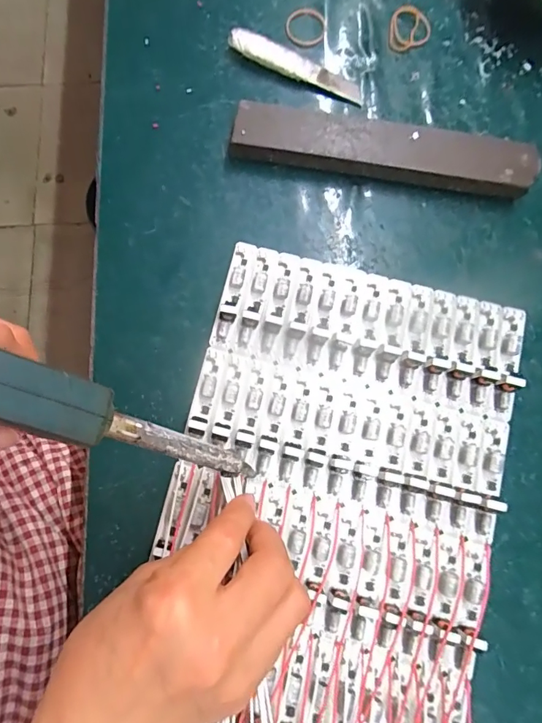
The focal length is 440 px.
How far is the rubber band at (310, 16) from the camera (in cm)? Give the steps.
Edge pixels: (284, 27), (325, 27)
Real size ≈ 3.0 cm
Size in pixels = 325 − 284 = 41 px
Distance = focal length × real size / size in pixels = 440 × 3.0 / 41 = 32.2 cm
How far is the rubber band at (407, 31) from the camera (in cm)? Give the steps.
Edge pixels: (406, 4), (406, 51)
Real size ≈ 3.5 cm
Size in pixels = 51 − 4 = 47 px
Distance = focal length × real size / size in pixels = 440 × 3.5 / 47 = 32.8 cm
